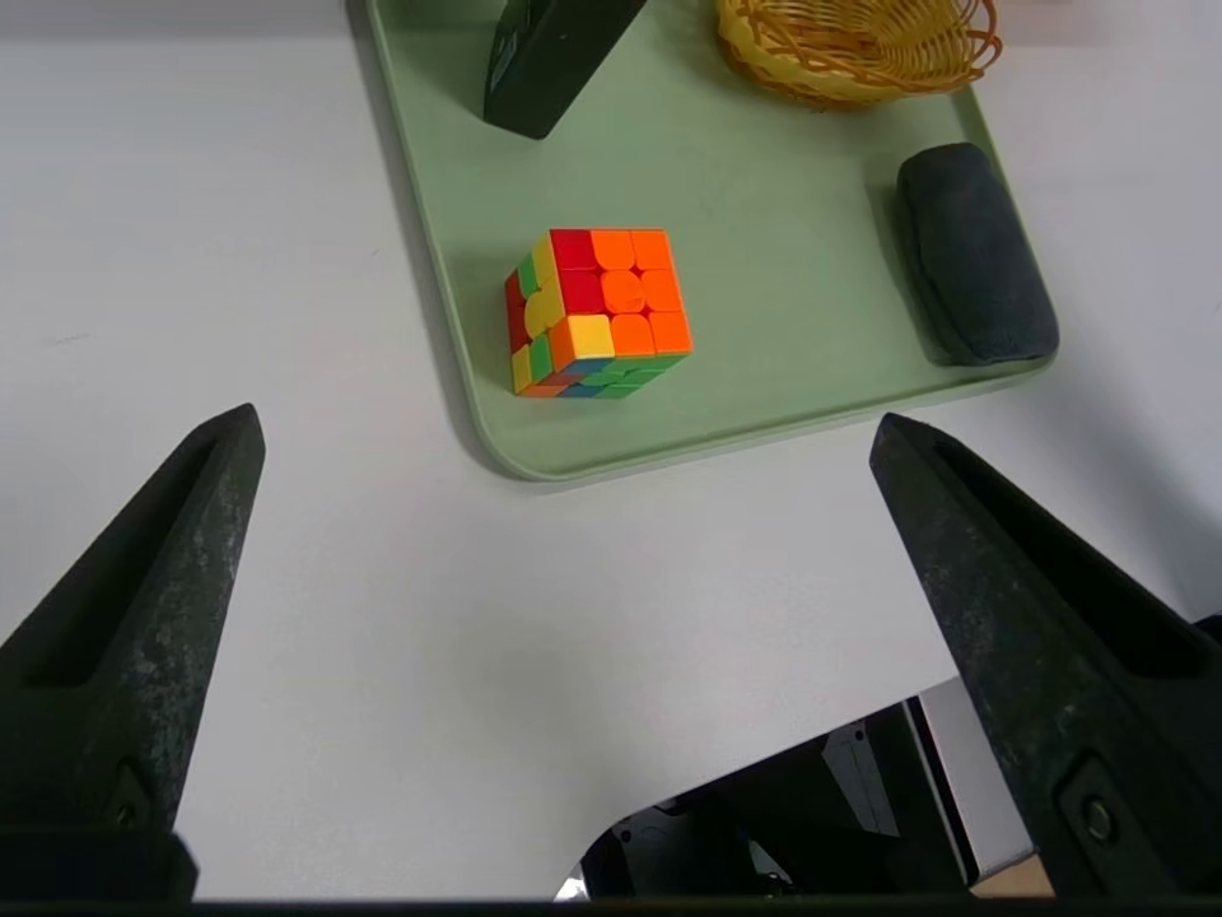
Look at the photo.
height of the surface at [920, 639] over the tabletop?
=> 0mm
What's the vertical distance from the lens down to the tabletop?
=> 326mm
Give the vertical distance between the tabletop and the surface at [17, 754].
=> 247mm
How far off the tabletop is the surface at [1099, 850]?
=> 266mm
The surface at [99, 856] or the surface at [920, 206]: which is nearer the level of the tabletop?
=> the surface at [920, 206]
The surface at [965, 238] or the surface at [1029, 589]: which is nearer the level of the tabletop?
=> the surface at [965, 238]
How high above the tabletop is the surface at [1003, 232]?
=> 47mm
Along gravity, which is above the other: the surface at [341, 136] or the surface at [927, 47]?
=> the surface at [927, 47]
